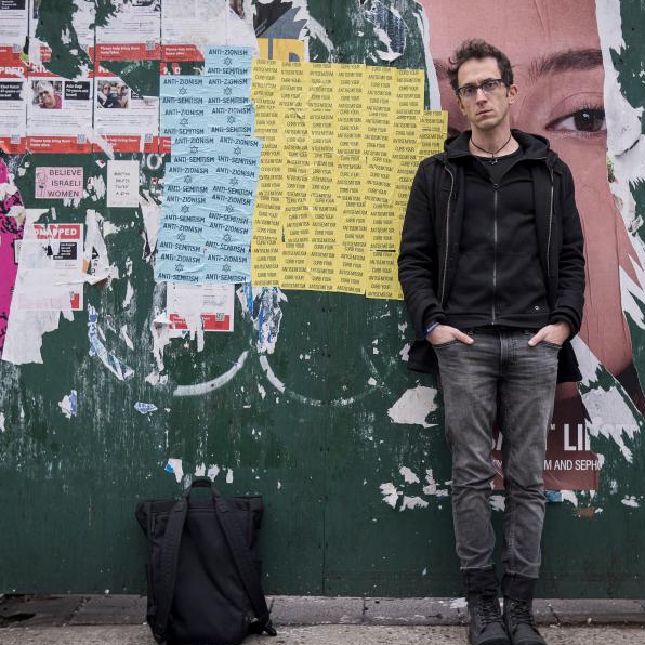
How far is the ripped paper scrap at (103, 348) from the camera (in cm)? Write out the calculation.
Opposite edges: (87, 306), (131, 378)
True size ≈ 36.6 cm
Size in pixels = √((131 - 87)² + (378 - 306)²) = 84 px
Focal length ≈ 820 px
Distance = focal length · true size / size in pixels = 820 · 36.6 / 84 = 357.3 cm
